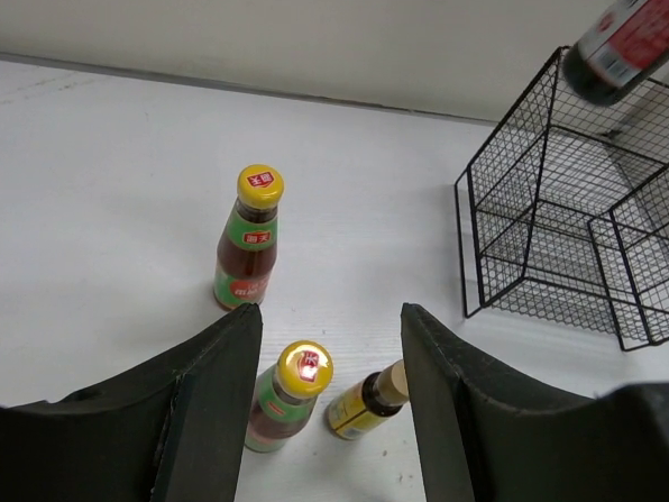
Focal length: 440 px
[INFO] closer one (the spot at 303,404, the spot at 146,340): the spot at 303,404
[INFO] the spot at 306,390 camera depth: 0.252 meters
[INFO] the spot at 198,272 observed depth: 0.466 meters
